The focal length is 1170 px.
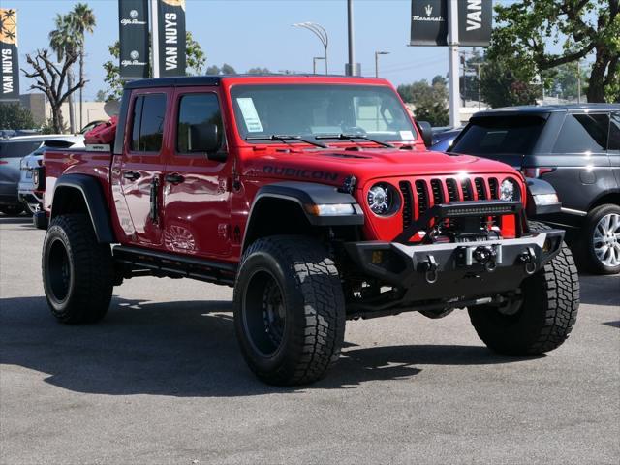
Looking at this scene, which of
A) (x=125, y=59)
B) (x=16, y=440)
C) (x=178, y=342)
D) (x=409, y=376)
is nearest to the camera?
(x=16, y=440)

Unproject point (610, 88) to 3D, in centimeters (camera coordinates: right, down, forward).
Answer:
(737, -352, 2875)

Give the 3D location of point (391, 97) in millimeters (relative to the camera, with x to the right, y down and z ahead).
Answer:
(626, -1034, 8977)

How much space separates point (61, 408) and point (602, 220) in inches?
285

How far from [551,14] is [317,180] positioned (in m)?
22.0

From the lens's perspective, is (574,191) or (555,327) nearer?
(555,327)

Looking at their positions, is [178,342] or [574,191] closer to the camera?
[178,342]

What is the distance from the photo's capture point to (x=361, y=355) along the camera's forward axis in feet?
27.8

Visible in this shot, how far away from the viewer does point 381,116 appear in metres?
8.77

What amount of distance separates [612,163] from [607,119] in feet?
1.69

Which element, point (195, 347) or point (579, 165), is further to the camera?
point (579, 165)

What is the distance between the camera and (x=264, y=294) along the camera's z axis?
299 inches

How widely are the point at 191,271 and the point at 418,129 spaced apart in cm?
202

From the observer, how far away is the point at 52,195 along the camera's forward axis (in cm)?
1043

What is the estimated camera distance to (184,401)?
23.2 feet

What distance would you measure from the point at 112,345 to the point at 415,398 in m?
3.00

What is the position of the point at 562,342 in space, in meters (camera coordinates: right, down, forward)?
(1.72, 0.75, 8.02)

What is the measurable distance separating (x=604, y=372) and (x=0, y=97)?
1854 inches

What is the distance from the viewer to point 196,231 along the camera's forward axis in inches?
332

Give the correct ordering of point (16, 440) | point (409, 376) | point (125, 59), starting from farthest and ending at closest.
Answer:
point (125, 59), point (409, 376), point (16, 440)

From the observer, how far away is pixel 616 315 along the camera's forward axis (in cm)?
1004

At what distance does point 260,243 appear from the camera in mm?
7402

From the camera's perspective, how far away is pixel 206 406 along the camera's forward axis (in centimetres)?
694
